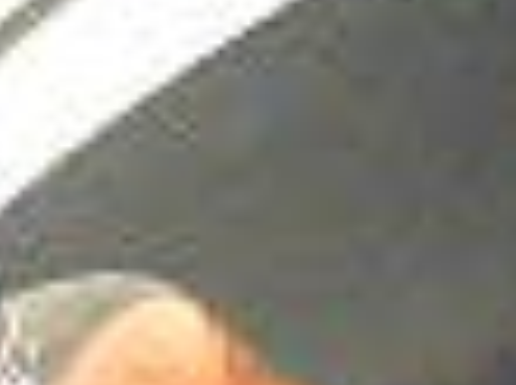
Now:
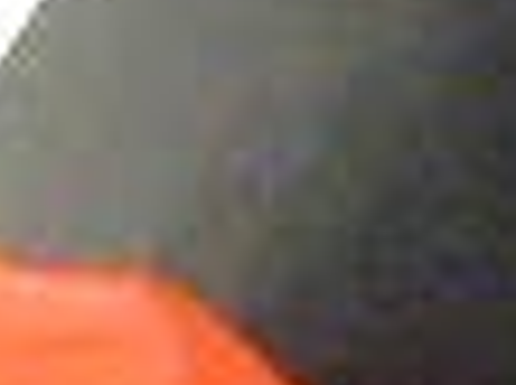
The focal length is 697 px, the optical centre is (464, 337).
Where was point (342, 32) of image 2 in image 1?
[423, 364]
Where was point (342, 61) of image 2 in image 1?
[426, 381]
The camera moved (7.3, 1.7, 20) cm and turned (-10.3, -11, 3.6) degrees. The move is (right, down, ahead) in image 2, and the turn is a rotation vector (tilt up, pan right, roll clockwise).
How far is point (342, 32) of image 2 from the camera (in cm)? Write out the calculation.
Match in image 1: (423, 364)
Lens distortion: too large to triangulate
Depth: about 14.8 cm
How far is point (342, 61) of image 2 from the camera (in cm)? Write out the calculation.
Match in image 1: (426, 381)
Lens distortion: too large to triangulate
Depth: about 14.2 cm
